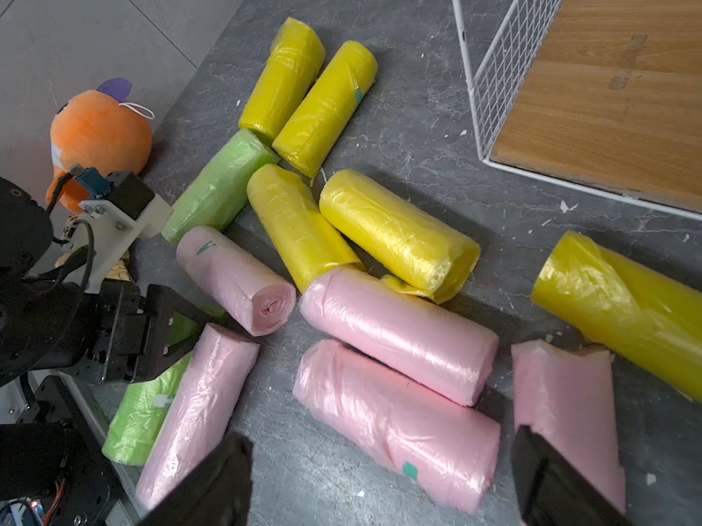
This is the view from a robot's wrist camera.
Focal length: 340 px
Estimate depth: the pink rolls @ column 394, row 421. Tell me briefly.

It's roughly 21.0 centimeters from the lens.

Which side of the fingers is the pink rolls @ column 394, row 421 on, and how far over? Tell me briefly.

My estimate is 0.2 centimeters to the right.

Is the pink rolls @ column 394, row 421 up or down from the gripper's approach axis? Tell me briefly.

Move down.

